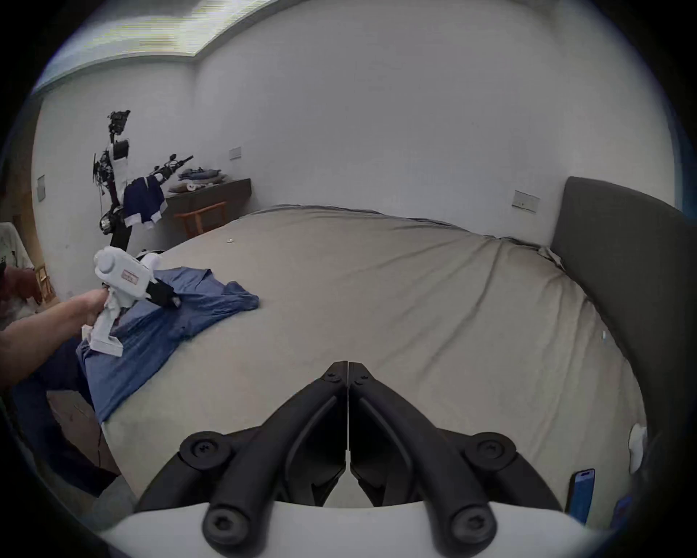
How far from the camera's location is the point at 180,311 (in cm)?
37.9

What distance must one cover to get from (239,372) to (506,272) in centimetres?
86.0

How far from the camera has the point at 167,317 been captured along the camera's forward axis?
13.70 inches

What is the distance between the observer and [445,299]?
49.1 cm

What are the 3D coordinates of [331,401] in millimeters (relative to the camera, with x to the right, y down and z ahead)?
(-7, 51, 76)

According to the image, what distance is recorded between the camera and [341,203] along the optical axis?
1343 millimetres

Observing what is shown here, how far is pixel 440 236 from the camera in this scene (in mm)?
922

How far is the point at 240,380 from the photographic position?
0.292 metres

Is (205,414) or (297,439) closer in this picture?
(297,439)

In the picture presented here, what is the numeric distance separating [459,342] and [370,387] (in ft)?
1.196

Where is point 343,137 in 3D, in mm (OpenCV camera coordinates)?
(-32, -891, 1106)

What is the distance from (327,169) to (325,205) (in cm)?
25.8

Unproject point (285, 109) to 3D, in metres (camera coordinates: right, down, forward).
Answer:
(-0.455, -1.219, 1.113)

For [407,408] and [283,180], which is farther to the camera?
[283,180]

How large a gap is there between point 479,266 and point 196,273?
101.3 centimetres

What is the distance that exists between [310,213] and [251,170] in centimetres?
81.7

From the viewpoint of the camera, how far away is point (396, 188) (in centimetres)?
115.6

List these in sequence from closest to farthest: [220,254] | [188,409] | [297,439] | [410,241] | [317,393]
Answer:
[297,439] → [317,393] → [188,409] → [220,254] → [410,241]

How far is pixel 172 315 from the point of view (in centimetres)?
35.9

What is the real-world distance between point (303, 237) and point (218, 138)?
5.460ft

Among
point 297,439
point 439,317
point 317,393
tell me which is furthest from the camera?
point 439,317

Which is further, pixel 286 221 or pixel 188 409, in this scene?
pixel 286 221

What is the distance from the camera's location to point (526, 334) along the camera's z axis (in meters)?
0.362
